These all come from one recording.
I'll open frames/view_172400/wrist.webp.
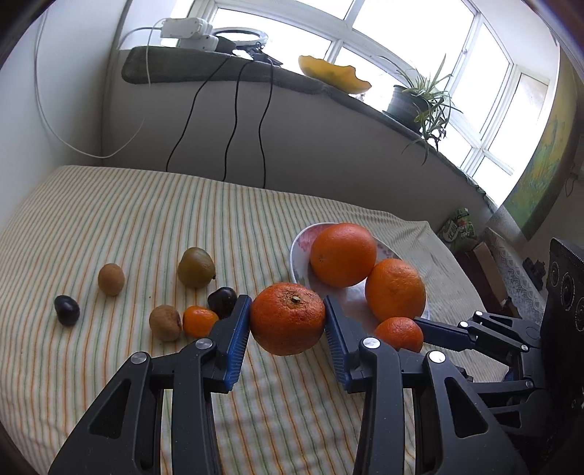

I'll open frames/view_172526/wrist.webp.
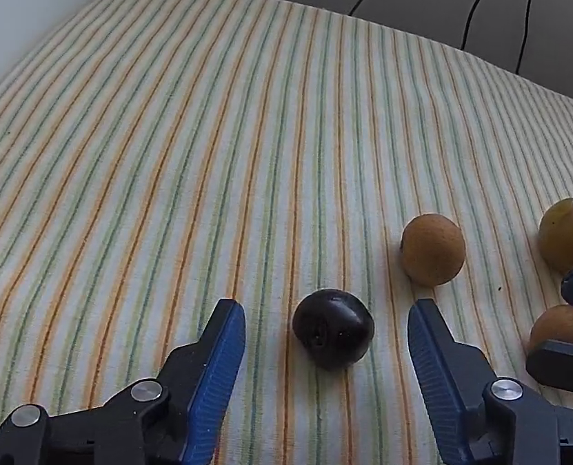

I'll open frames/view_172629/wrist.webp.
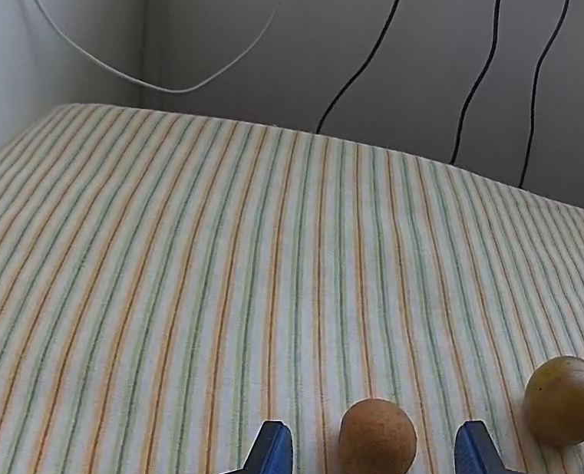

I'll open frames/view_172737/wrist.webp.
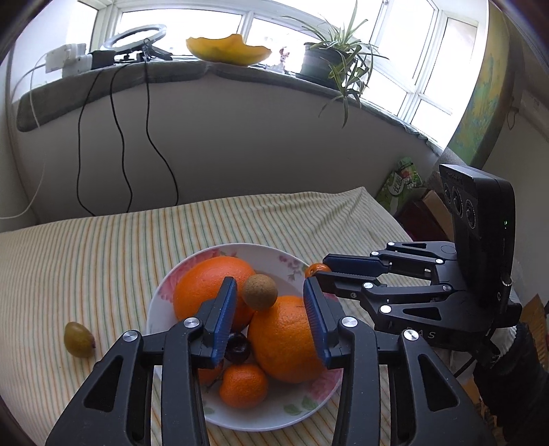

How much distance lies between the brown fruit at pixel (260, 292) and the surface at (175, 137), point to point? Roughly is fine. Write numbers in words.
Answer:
Thirty-six centimetres.
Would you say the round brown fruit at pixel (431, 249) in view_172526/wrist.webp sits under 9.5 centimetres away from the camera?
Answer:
No.
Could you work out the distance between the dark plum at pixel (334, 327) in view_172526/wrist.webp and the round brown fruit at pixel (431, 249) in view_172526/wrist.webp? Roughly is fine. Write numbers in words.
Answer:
Five centimetres.
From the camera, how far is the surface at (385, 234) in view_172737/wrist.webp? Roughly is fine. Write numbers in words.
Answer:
Thirty-six centimetres.
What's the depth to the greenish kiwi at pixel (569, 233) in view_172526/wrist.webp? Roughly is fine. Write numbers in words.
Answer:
Sixteen centimetres.
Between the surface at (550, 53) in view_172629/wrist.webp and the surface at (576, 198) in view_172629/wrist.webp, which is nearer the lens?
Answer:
The surface at (550, 53) in view_172629/wrist.webp.
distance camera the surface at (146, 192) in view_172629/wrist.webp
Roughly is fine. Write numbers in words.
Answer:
Twenty-two centimetres.
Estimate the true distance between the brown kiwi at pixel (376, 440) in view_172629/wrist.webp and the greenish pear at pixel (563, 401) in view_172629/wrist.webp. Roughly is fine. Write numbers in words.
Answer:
Seven centimetres.
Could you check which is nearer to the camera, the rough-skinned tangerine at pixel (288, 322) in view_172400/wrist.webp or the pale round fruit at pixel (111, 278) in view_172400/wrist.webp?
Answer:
The rough-skinned tangerine.
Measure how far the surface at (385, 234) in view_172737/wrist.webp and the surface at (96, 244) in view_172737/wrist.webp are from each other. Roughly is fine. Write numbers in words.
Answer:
Forty-six centimetres.
